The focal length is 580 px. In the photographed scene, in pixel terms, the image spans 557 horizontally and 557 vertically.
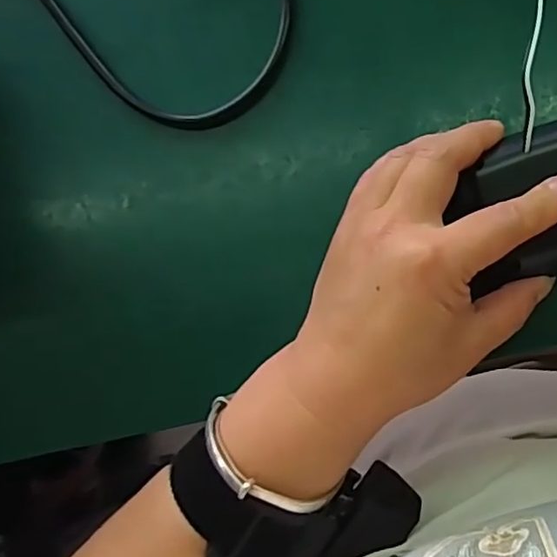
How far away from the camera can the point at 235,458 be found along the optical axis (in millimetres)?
237

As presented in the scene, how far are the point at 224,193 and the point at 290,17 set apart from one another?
0.095m

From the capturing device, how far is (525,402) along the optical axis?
370mm

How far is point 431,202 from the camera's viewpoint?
0.750ft

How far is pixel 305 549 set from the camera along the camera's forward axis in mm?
254

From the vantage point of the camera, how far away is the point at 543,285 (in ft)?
0.804

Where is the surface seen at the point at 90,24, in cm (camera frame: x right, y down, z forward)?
(-9.1, -13.1, 32.6)

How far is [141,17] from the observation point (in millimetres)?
322

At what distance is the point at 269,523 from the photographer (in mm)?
235

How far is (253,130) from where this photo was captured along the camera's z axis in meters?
0.300

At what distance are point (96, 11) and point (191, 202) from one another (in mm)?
113

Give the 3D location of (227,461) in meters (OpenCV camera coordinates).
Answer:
(-0.016, 0.069, 0.236)

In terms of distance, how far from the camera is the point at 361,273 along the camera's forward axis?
0.229 m

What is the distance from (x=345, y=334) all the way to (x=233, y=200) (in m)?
0.108

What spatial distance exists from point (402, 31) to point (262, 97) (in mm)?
78

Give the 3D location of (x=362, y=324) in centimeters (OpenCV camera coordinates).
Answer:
(3.3, 1.7, 22.1)

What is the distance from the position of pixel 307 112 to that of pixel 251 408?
144 mm

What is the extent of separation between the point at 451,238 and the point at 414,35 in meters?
0.129
